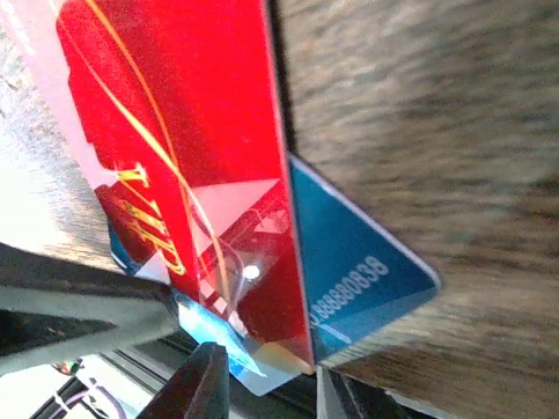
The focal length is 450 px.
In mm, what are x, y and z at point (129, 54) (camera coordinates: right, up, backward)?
(-18, 18, -53)

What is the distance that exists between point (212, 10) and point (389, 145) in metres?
0.020

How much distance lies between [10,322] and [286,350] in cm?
8.2

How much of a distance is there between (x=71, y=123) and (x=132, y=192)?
1.6 centimetres

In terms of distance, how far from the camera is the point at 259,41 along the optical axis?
40 mm

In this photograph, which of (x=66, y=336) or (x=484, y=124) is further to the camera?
(x=66, y=336)

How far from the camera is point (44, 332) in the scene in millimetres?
112

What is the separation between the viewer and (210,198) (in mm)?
63

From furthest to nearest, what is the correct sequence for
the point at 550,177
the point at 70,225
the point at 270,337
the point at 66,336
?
the point at 70,225, the point at 66,336, the point at 270,337, the point at 550,177

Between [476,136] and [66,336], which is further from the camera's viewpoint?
[66,336]

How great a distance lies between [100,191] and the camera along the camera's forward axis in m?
0.090

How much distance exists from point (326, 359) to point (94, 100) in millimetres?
55

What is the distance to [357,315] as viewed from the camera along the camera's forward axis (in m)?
0.061

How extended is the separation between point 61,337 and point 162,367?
7.5 cm

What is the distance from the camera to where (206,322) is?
3.93 inches

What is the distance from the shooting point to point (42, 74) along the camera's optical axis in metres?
0.072

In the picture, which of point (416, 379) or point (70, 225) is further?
point (70, 225)

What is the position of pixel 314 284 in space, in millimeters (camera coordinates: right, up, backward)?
(5, -10, -62)

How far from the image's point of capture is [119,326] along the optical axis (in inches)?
4.09

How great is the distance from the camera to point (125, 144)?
0.225 feet

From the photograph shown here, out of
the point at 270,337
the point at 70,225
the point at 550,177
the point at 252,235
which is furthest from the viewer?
the point at 70,225

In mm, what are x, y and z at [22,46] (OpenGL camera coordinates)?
(-41, 26, -70)
